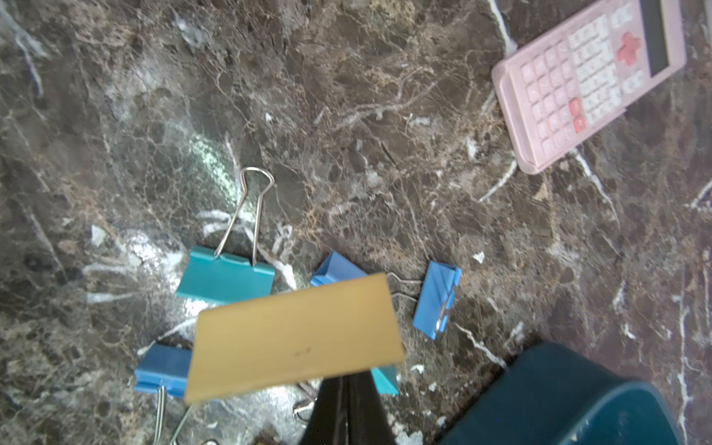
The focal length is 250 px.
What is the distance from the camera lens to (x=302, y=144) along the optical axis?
0.160 meters

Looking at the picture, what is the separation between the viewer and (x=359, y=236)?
0.586 feet

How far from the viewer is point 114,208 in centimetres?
14.2

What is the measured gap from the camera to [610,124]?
215mm

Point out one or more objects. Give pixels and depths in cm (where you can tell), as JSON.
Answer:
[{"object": "counter", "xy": [386, 154], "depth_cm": 17.3}, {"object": "yellow binder clip", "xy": [292, 335]}]

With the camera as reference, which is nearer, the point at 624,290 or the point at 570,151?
the point at 570,151

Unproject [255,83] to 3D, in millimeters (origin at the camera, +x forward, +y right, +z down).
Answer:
(148, -54, -77)

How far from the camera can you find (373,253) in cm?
18.4

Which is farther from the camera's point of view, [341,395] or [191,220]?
[191,220]

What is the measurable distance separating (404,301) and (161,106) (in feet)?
0.652

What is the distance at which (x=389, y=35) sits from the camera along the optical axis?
16.1cm

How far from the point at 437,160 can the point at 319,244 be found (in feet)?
0.338

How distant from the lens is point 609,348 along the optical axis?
0.865ft

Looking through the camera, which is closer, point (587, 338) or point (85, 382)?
point (85, 382)

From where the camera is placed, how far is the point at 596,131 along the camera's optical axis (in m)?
0.193

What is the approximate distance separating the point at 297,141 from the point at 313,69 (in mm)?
42

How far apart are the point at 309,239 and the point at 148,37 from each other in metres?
0.136

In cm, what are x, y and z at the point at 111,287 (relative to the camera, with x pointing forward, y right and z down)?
(14.8, -14.1, 3.6)
